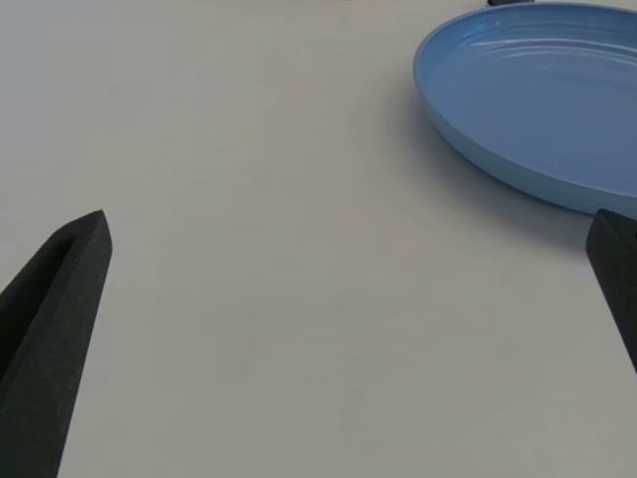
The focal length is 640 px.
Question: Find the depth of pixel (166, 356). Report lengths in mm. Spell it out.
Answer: two hundred twenty-three millimetres

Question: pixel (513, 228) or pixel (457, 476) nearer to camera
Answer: pixel (457, 476)

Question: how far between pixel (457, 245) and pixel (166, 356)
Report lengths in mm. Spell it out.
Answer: one hundred twenty-eight millimetres

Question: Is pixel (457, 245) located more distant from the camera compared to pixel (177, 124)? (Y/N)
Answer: N

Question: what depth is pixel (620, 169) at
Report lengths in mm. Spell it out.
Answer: three hundred nine millimetres

